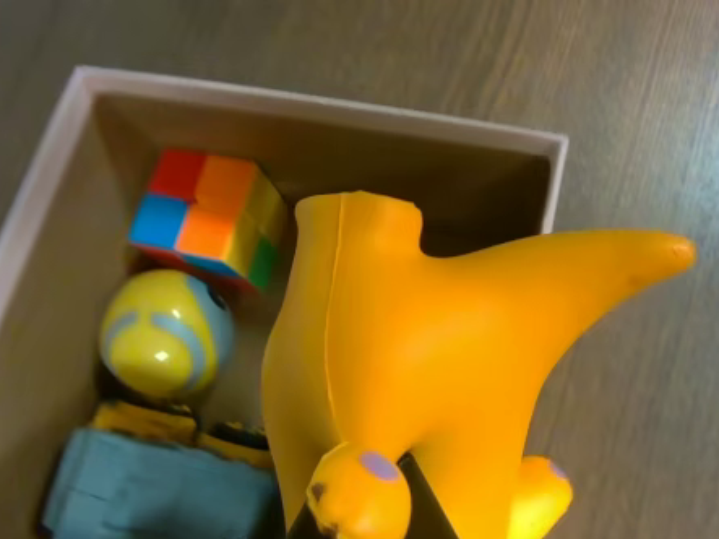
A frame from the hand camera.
Quick check: width of the glossy rounded yellow toy near [167, 325], in mm? Leave out the unit. 54
In this picture, how far from the camera is the coloured cube near [206, 228], in mm? Leave out the unit. 234
Before the grasp: does the coloured cube near [206, 228] fit within a 40 millimetres grip aperture? no
